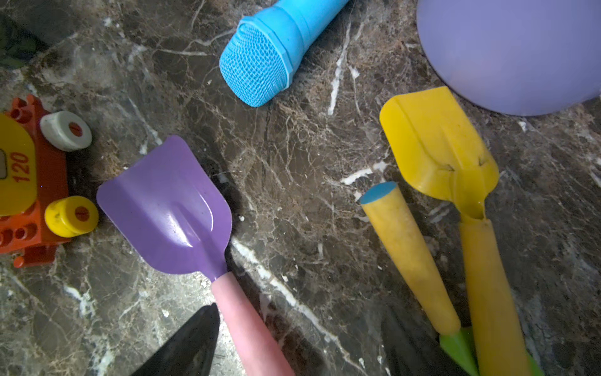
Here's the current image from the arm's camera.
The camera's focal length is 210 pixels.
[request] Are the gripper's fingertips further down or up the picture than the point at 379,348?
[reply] up
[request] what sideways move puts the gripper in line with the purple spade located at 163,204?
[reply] 4.0 in left
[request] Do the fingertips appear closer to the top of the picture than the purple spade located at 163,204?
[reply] no
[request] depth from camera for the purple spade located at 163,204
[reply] approx. 6.2 in
